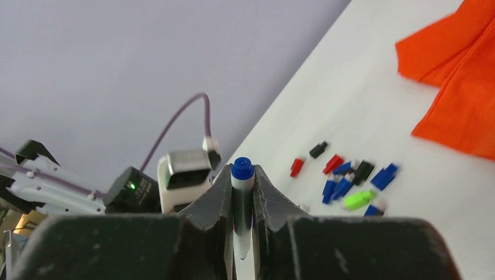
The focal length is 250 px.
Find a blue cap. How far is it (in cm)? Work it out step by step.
Location: (243, 168)
Opposite edges: (231, 168), (254, 168)
Apparent size = 254 - 231 = 23 px
Actual size ~ 1.1 cm
Distance = focal length * actual size / apparent size = 250 * 1.1 / 23 = 12.0 cm
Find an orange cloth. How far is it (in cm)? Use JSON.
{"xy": [446, 55], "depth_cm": 28.9}
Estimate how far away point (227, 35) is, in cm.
69.2
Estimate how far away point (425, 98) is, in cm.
30.7
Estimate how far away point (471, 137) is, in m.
0.232
